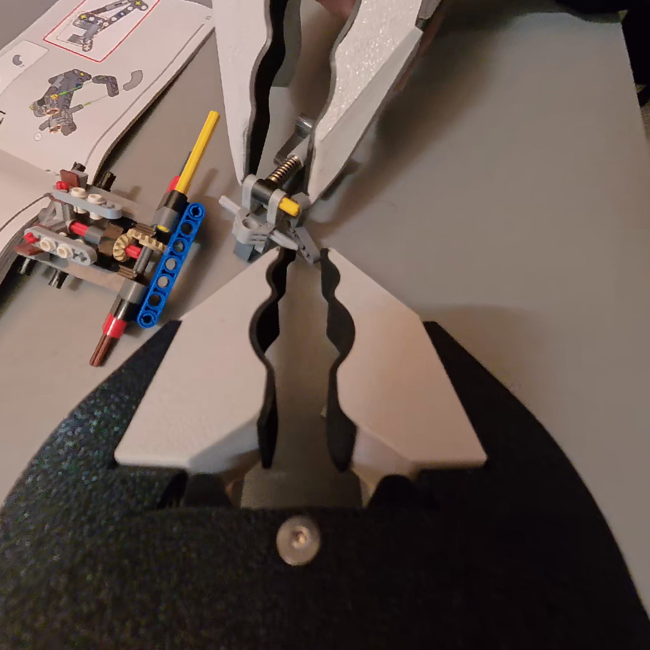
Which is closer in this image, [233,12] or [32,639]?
[32,639]

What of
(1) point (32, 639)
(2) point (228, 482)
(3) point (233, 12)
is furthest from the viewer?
(3) point (233, 12)

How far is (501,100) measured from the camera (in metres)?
0.181

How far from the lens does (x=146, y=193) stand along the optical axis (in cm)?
17.0

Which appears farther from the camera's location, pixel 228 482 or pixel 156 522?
pixel 228 482

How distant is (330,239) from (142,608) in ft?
0.469

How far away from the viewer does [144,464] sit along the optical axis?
0.064 metres

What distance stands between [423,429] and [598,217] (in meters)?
0.155

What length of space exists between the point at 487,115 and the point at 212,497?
0.671 ft

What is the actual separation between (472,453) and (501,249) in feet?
0.399

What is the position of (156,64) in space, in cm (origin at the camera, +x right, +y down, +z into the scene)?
(-9.5, -14.7, 18.4)

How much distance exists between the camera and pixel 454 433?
7.3cm

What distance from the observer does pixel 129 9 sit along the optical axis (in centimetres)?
19.5

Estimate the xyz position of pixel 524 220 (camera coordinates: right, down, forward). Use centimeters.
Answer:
(9.0, -4.9, 16.7)

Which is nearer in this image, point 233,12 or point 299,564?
point 299,564

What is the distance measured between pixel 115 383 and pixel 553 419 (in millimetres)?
152

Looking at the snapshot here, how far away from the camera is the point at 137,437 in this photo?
6.8cm

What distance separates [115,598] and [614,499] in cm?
16.3

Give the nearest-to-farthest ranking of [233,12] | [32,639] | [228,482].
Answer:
[32,639]
[228,482]
[233,12]

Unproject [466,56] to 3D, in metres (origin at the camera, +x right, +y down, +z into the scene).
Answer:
(0.076, -0.145, 0.187)

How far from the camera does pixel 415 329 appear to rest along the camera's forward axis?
9.6 cm

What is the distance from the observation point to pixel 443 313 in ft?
0.518

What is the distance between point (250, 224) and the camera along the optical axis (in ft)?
0.466
